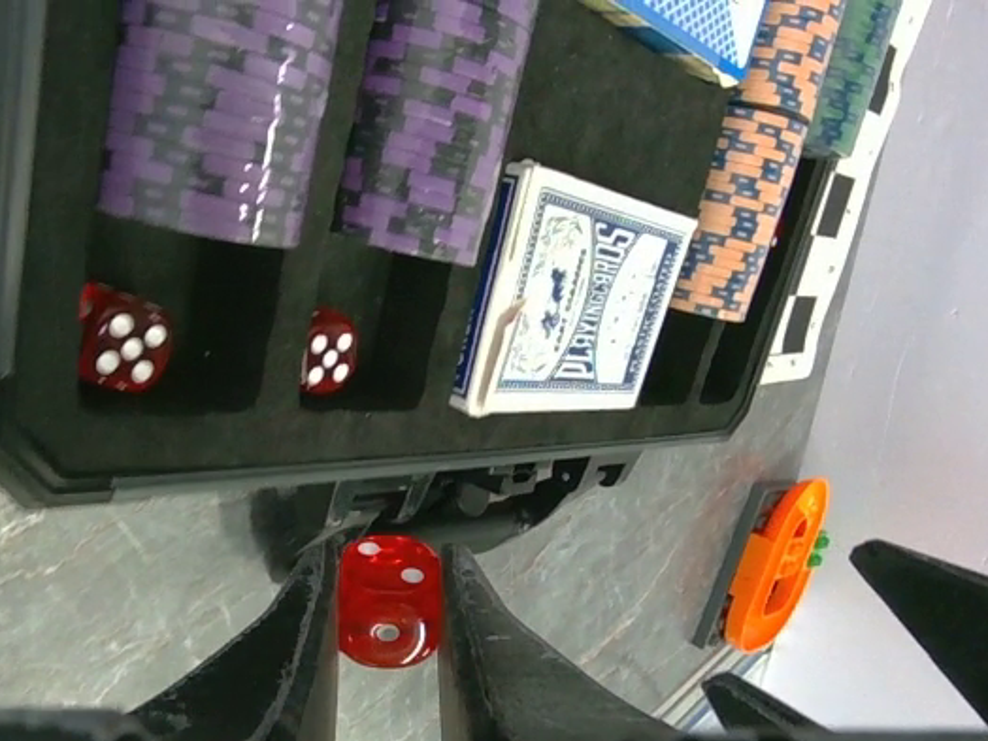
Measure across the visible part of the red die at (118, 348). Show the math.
Physical span ≈ 1.8 cm
Endpoints: (107, 387), (135, 297)
Apparent span = √((135 − 107)² + (387 − 297)²) = 94 px
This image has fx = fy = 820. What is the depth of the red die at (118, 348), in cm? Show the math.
Depth = focal length × physical span ÷ apparent span = 820 × 1.8 ÷ 94 = 15.7 cm
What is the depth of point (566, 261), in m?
0.224
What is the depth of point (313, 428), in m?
0.192
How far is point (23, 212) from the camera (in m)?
0.132
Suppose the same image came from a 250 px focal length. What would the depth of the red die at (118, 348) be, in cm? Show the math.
Depth = focal length × physical span ÷ apparent span = 250 × 1.8 ÷ 94 = 4.8 cm
